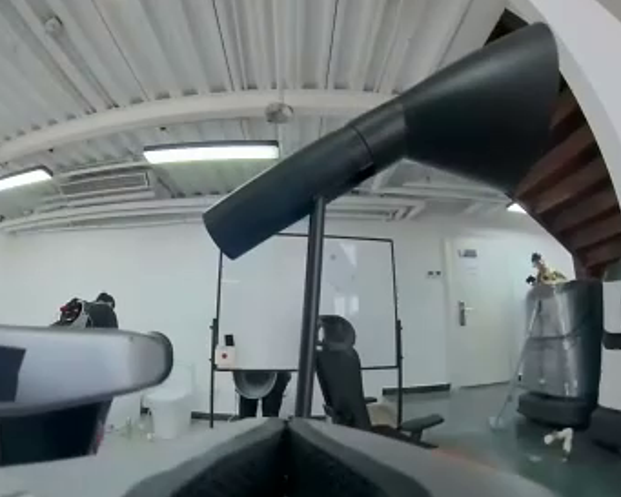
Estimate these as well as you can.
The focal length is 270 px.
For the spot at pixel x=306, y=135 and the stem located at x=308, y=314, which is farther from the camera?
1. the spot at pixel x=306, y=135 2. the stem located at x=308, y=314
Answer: 1
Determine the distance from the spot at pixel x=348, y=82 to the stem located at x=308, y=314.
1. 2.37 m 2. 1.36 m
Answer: 1
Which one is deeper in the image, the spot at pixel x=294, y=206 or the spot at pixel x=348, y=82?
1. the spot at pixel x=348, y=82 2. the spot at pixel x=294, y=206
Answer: 1
